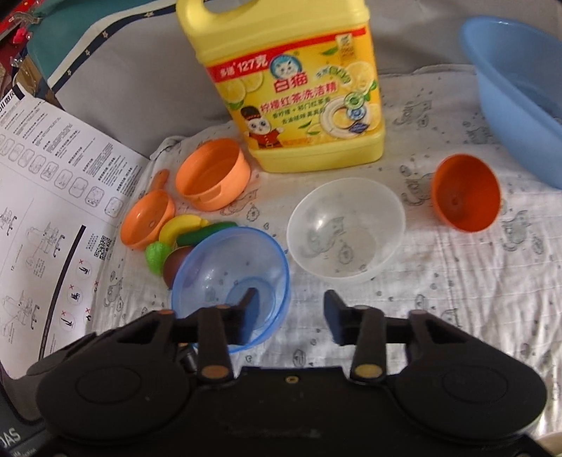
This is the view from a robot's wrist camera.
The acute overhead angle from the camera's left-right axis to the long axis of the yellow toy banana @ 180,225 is 25 deg.
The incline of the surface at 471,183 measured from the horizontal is 51 deg.
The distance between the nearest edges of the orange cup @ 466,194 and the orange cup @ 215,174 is 19.3 centimetres.
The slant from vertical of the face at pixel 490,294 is 90 deg.
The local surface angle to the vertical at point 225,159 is 45 deg.
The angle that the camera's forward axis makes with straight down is 36 deg.
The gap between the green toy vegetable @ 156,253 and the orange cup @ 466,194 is 26.3 centimetres.
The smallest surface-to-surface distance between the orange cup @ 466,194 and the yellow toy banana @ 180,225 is 22.6 centimetres.
